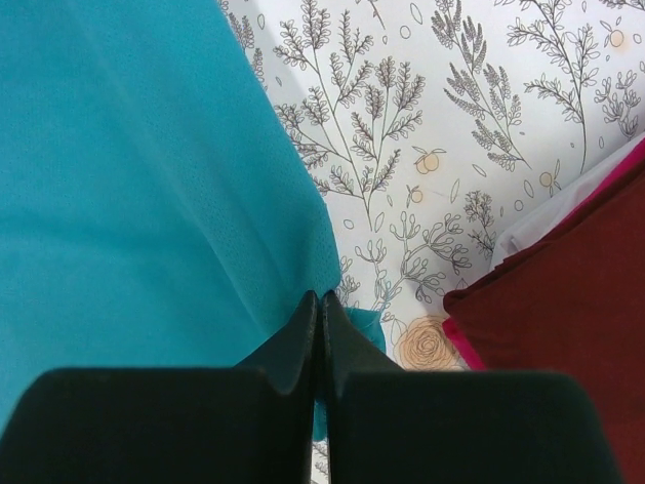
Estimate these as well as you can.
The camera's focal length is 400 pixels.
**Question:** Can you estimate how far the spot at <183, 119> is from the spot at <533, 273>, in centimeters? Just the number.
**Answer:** 15.8

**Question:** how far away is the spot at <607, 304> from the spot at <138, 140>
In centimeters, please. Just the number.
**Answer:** 21.4

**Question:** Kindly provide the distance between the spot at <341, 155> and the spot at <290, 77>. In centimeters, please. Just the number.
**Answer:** 4.7

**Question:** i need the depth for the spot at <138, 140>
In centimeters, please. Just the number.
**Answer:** 17.9

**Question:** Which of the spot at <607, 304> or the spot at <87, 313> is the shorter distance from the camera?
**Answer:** spot at <607, 304>

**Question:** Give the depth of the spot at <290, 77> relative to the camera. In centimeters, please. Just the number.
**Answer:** 20.6

